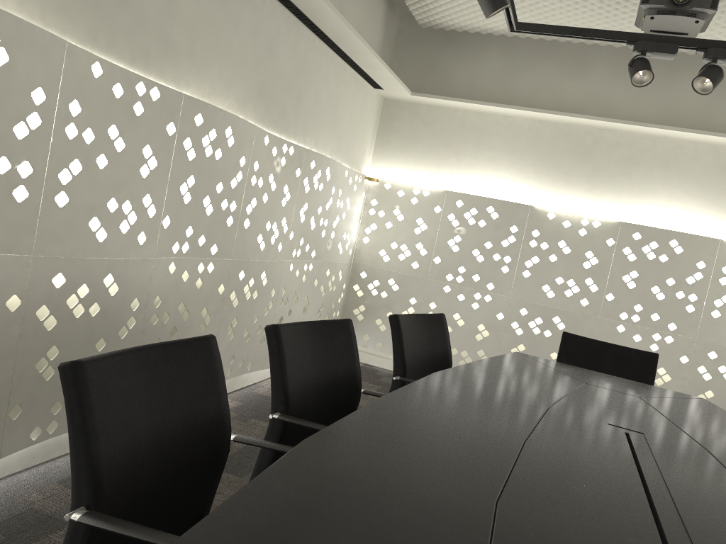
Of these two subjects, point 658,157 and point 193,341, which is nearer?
point 193,341

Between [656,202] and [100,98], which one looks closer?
[100,98]

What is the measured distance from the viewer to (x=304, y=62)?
3.45 metres

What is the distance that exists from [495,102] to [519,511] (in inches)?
156

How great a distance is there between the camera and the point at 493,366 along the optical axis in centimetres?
220

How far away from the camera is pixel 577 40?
4083mm

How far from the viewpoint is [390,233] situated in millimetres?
4647

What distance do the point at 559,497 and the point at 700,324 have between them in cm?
344

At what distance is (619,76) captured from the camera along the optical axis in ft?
14.1

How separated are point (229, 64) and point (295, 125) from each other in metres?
0.76

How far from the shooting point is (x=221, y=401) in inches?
52.2

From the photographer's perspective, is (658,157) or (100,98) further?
(658,157)

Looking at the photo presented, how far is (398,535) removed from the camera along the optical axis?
838 millimetres

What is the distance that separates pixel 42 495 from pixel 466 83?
3.78m

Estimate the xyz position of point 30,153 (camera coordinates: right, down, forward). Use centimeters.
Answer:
(-97, -35, 183)

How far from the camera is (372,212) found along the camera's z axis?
4.84m

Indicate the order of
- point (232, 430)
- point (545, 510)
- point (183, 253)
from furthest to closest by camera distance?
point (232, 430) → point (183, 253) → point (545, 510)

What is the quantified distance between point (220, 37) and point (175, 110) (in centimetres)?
48

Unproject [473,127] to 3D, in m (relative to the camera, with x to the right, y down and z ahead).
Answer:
(0.81, -1.06, 4.59)

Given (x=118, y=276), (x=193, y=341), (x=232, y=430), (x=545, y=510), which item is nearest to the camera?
(x=545, y=510)

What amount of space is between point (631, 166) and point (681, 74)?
2.20ft

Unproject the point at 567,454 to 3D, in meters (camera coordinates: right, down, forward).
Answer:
(0.44, 0.39, 1.35)

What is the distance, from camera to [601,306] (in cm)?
420
